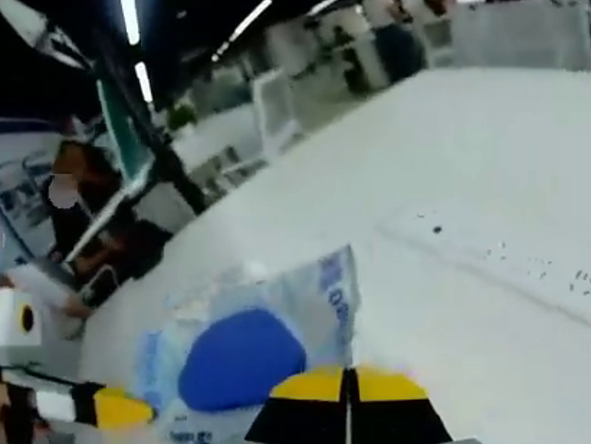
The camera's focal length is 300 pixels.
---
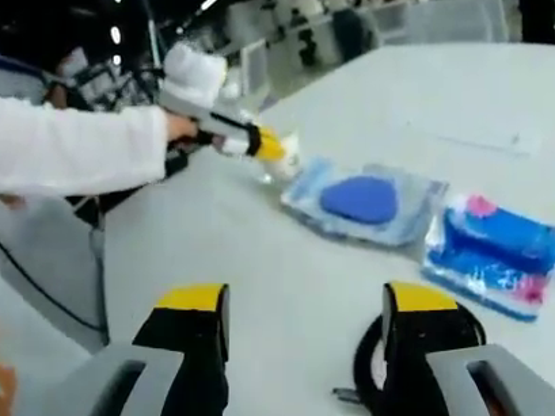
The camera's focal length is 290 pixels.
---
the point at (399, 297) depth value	9 centimetres
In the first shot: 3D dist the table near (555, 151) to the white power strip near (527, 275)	21 centimetres
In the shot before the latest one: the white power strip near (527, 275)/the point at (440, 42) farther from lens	The point at (440, 42)
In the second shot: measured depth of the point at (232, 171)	59 centimetres
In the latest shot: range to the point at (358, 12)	284 centimetres
